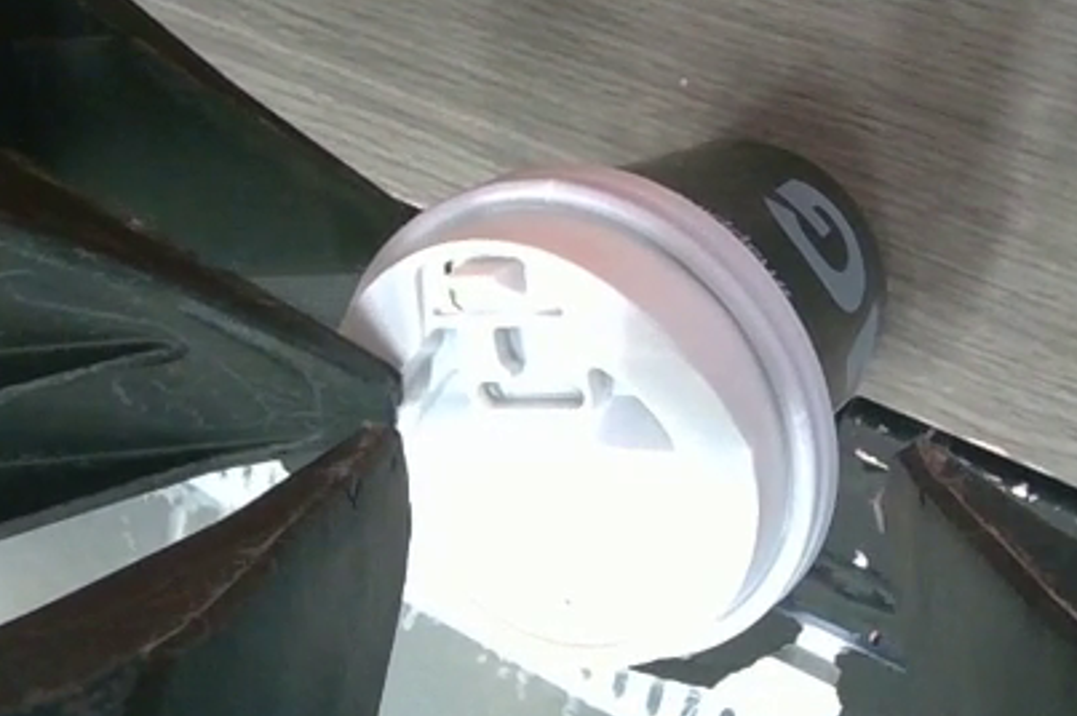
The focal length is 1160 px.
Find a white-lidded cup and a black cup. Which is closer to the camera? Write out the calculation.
White-lidded cup: pixel (613, 313), depth: about 16.6 cm
Black cup: pixel (762, 191), depth: about 22.2 cm
Depths: 16.6 < 22.2
Answer: white-lidded cup
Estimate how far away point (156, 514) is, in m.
0.414
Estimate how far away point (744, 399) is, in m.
0.167
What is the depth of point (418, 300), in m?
0.178
